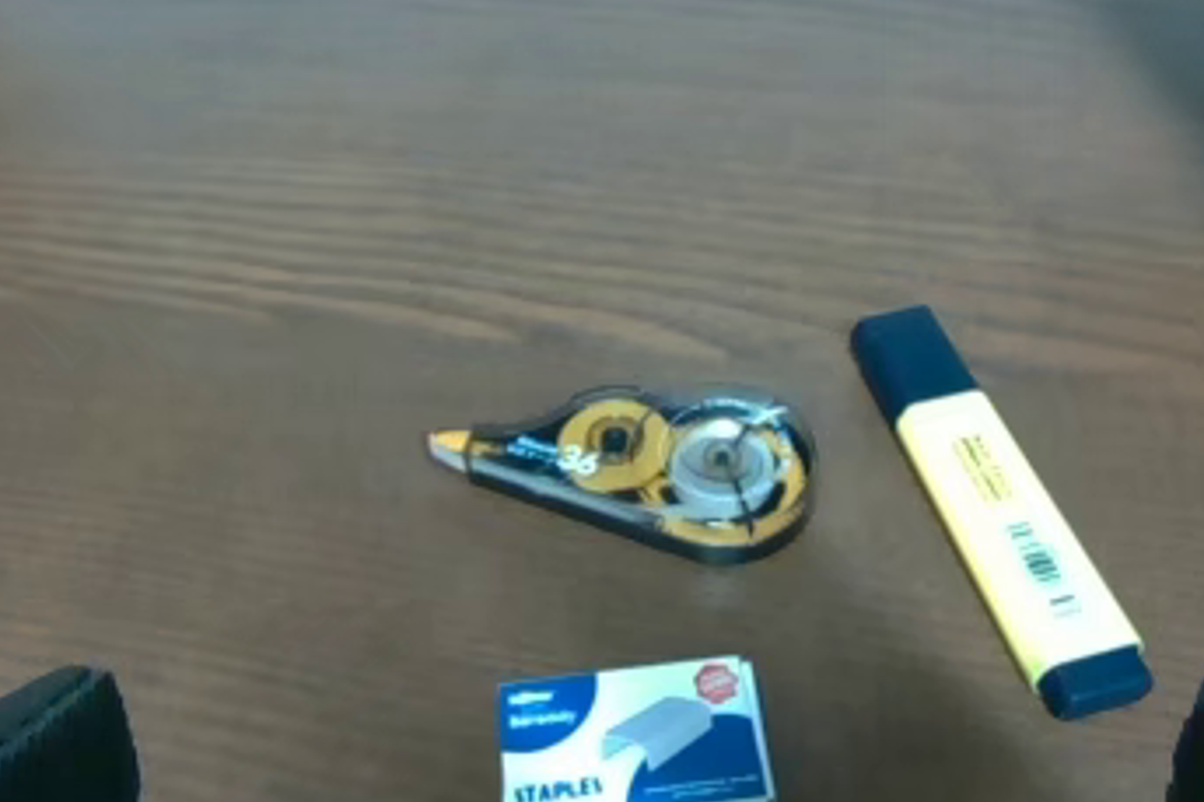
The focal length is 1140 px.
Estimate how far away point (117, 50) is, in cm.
46.3
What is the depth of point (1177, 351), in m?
0.319
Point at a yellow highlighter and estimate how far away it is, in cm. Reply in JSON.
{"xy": [1072, 642], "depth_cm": 23.9}
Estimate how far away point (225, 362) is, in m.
0.329
